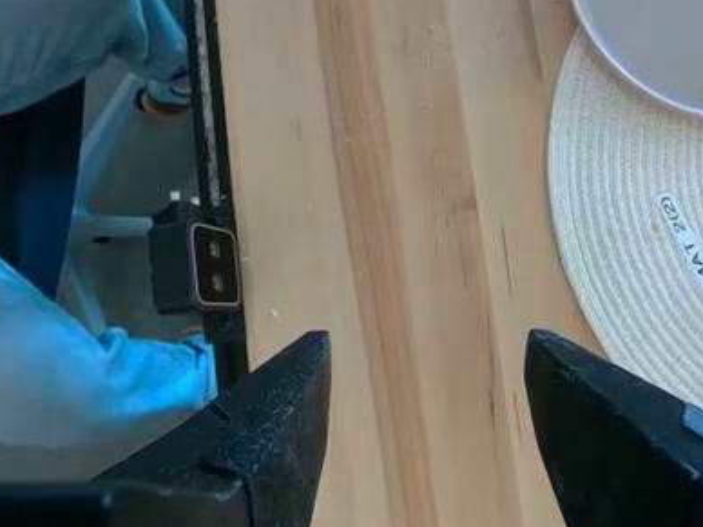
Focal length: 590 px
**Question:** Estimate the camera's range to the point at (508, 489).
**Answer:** 11.9in

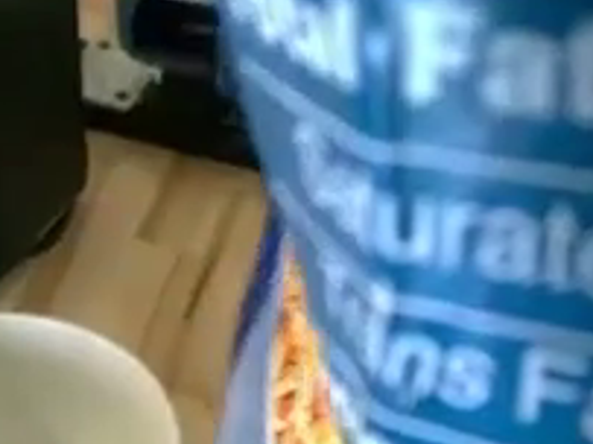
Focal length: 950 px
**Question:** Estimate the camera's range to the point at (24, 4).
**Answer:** 18.4in

